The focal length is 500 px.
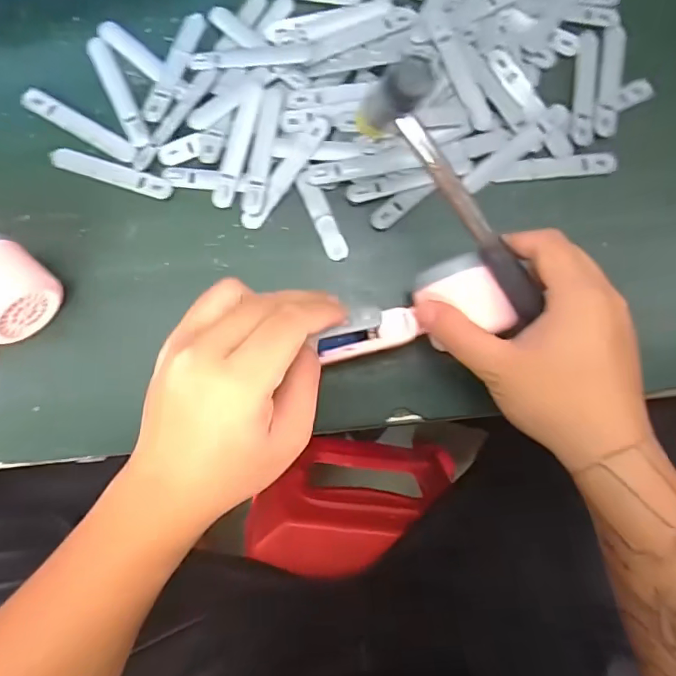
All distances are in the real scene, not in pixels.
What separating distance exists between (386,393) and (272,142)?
20.4 centimetres

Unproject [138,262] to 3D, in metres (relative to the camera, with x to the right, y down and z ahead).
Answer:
(-0.149, -0.056, 0.371)

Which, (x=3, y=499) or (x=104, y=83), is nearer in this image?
(x=104, y=83)

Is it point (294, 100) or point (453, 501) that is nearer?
point (294, 100)

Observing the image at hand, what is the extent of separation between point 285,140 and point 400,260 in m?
0.124

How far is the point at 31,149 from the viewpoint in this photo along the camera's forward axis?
0.376 m

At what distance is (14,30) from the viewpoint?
389 mm

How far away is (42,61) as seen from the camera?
15.23 inches

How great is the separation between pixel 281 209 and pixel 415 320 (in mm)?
136

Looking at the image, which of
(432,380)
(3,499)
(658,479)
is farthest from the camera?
(3,499)

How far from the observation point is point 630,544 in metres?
0.267

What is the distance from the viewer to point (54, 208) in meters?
0.375

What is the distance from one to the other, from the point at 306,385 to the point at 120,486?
0.369 feet

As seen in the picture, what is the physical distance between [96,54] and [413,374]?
0.345 metres

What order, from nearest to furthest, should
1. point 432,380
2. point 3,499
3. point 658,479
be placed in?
1. point 658,479
2. point 432,380
3. point 3,499

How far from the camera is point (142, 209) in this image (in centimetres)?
37.3

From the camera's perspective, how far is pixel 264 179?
0.369m

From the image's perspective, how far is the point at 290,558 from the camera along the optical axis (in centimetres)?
54.0

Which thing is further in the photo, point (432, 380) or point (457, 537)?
point (457, 537)

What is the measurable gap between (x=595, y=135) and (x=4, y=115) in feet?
1.460

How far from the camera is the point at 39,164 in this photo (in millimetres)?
375

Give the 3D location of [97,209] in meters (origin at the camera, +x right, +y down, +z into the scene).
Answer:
(-0.180, -0.096, 0.373)

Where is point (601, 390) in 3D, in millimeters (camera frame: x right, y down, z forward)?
(140, 28, 262)
